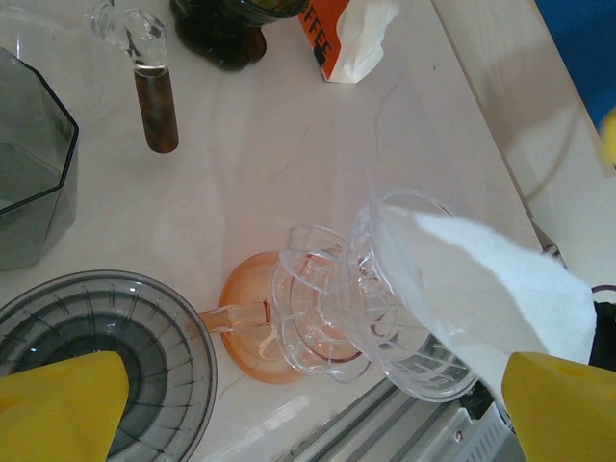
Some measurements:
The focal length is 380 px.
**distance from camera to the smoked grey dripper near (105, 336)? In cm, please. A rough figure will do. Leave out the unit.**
21

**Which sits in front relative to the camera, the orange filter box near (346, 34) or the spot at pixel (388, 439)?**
spot at pixel (388, 439)

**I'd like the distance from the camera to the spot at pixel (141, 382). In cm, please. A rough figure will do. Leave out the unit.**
22

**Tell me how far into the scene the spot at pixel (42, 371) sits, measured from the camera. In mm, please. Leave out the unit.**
80

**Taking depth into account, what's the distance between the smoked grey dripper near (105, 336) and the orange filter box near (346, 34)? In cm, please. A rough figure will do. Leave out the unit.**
36

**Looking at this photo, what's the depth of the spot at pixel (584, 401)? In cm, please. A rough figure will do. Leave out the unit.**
7

